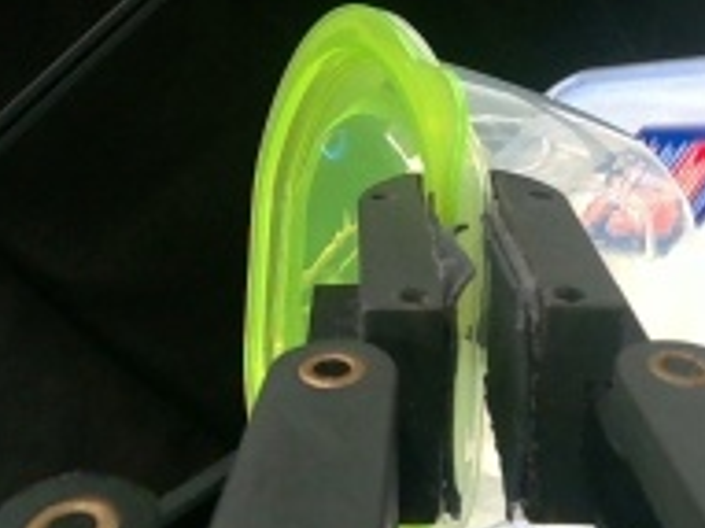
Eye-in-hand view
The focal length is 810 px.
Looking through the camera, the point at (167,60) is about 123 cm away.
Comparing how far the point at (238,260) and the point at (500,223) are from the camera, the farther is the point at (238,260).
In this photo, of the point at (71,334) and the point at (293,452), the more distant one is the point at (71,334).
From the camera's viewpoint, the closer of the point at (621,448) and the point at (182,57) is the point at (621,448).
The distance of the point at (182,57) from the point at (71,334) is about 46 cm.
Between the point at (238,260) and the point at (621,448), the distance is 129 cm.
